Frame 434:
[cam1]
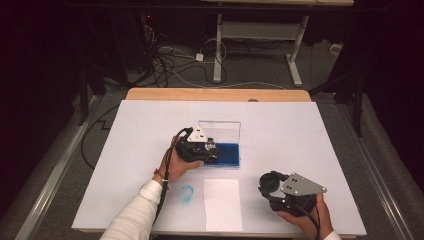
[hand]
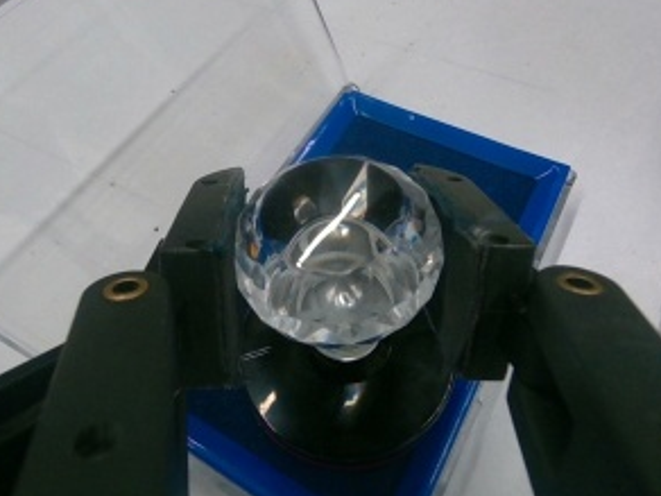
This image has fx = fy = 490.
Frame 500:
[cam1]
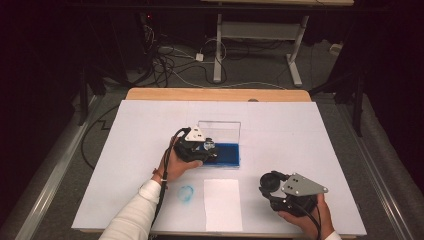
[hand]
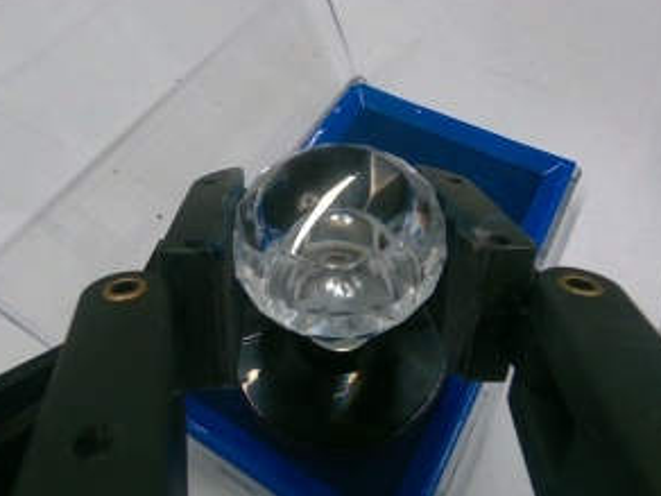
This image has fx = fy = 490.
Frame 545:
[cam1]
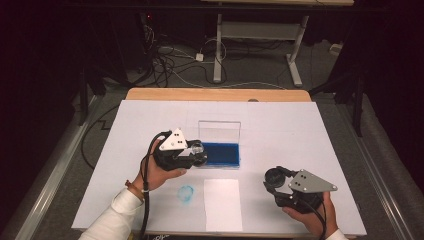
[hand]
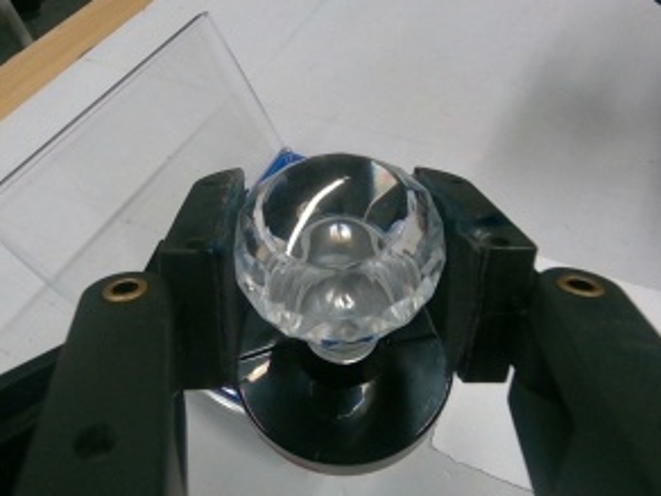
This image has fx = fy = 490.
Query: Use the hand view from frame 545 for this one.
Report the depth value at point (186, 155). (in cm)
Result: roughly 23.6 cm
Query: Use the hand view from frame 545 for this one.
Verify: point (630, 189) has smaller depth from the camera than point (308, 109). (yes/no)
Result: yes
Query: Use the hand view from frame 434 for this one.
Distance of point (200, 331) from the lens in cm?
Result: roughly 8.0 cm
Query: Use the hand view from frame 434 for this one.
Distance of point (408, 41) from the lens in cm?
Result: roughly 22.5 cm
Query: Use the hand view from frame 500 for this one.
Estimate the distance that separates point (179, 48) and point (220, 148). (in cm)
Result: roughly 6.8 cm
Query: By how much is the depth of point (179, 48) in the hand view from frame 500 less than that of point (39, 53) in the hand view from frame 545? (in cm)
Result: 19.5 cm
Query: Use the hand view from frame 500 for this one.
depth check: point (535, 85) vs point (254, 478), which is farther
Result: point (535, 85)
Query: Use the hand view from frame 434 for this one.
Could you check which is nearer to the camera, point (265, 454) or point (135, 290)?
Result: point (135, 290)
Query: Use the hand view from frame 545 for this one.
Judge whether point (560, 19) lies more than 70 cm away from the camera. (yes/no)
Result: no
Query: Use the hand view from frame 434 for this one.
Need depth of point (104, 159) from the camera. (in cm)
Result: roughly 19.4 cm
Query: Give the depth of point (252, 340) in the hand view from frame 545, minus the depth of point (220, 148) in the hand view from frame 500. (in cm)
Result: -8.5 cm
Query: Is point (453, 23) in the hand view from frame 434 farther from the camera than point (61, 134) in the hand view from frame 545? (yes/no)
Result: yes
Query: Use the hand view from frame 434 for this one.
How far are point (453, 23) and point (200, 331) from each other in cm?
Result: roughly 20.6 cm
